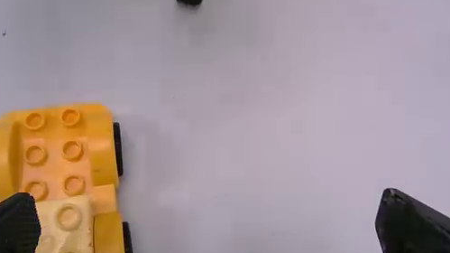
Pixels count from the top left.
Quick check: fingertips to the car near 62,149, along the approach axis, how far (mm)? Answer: 58 mm forward.
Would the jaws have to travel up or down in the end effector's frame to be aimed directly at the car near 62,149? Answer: You'd move down.
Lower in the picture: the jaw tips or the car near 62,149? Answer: In the picture, the jaw tips appear lower than the car near 62,149.
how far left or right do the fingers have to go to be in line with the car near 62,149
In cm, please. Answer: That's 6.4 cm left.
